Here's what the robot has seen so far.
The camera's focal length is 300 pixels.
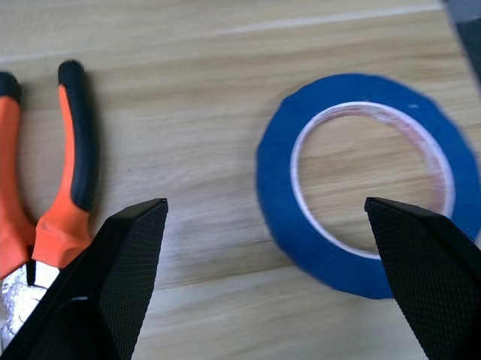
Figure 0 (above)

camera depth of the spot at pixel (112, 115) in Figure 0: 16.8 cm
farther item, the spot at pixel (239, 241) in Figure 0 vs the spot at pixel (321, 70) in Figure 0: The spot at pixel (321, 70) in Figure 0
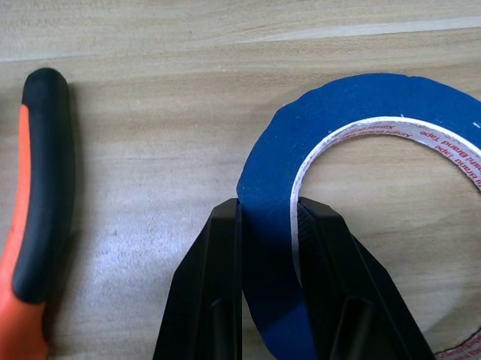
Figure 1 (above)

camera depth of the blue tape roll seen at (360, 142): 11.3 cm
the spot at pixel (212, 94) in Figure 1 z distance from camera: 12.1 cm
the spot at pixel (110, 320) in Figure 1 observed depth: 9.9 cm
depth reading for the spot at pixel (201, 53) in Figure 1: 12.5 cm
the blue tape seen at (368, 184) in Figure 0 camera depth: 16.7 cm
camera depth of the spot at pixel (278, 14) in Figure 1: 13.0 cm
